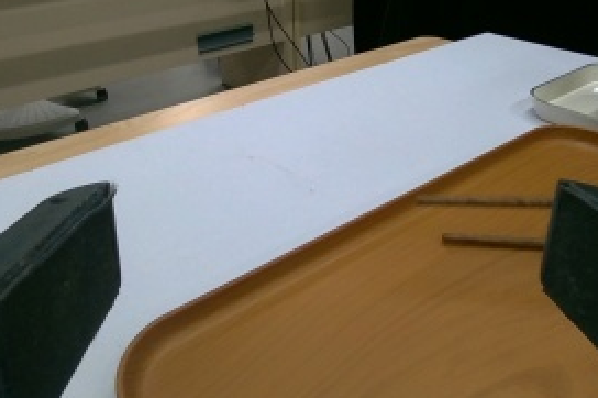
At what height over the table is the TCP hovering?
The drop is 12 cm.
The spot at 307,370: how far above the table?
Its height is 0 cm.
